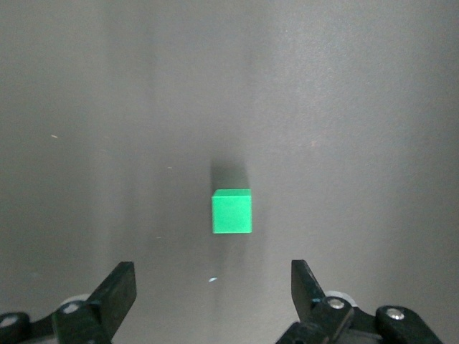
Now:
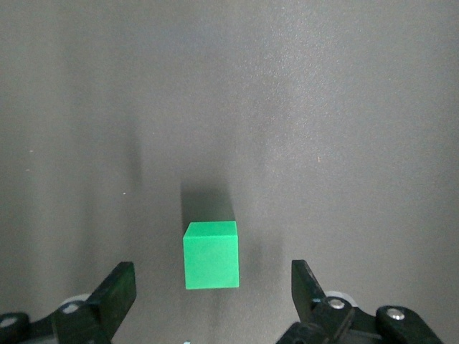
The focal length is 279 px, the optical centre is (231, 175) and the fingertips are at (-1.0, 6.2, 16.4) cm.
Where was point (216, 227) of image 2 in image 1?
[236, 192]
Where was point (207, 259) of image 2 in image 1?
[230, 212]
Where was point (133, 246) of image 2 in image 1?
[173, 207]
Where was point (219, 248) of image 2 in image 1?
[238, 205]
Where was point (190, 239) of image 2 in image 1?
[217, 197]
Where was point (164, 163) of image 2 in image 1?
[198, 146]
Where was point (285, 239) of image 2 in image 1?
[287, 204]
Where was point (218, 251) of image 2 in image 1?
[237, 207]
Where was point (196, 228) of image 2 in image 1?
[221, 192]
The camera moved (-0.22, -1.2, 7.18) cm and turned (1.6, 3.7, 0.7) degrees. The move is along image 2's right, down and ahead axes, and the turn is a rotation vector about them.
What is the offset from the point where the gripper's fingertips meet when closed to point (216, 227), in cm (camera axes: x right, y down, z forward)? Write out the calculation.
In image 1: (236, 192)
Lens distortion: small
Corrected for the turn = (236, 192) rotated by (-1.6, -3.7, -0.7) degrees = (218, 200)
Disparity in y = 200 - 227 = -27 px
Pixels from centre = 200 - 175 = 25 px
Depth = (focal length × move down - pixels from centre × move ahead) / disparity = (279 × (-1.2) - 25 × 7.18) / (-27) = (-334.8 - 179.5) / (-27) = -514.3 / (-27) = 19.0 cm
Right of the camera = (x - centre x) × depth / focal length = (216 - 231) × 19.0 / 279 = -1.0 cm
Down from the camera = (y - centre y) × depth / focal length = (227 - 175) × 19.0 / 279 = 3.5 cm
From the fingertips = (right, down, depth) - fingertips = (-1.0, 3.5, 19.0) - (-1.0, 6.2, 16.4) = (0.0, -2.7, 2.6) cm
Is that point where the fingertips would close? no
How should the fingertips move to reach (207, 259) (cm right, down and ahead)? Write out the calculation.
In image 1: (230, 212)
Lens distortion: small
Corrected for the turn = (230, 212) rotated by (-1.6, -3.7, -0.7) degrees = (212, 220)
Disparity in y = 220 - 259 = -39 px
Pixels from centre = 220 - 175 = 45 px
Depth = (focal length × move down - pixels from centre × move ahead) / disparity = (279 × (-1.2) - 45 × 7.18) / (-39) = (-334.8 - 323.1) / (-39) = -657.9 / (-39) = 16.9 cm
Right of the camera = (x - centre x) × depth / focal length = (207 - 231) × 16.9 / 279 = -1.5 cm
Down from the camera = (y - centre y) × depth / focal length = (259 - 175) × 16.9 / 279 = 5.1 cm
From the fingertips = (right, down, depth) - fingertips = (-1.5, 5.1, 16.9) - (-1.0, 6.2, 16.4) = (-0.5, -1.1, 0.5) cm
Is that point where the fingertips would close? maybe
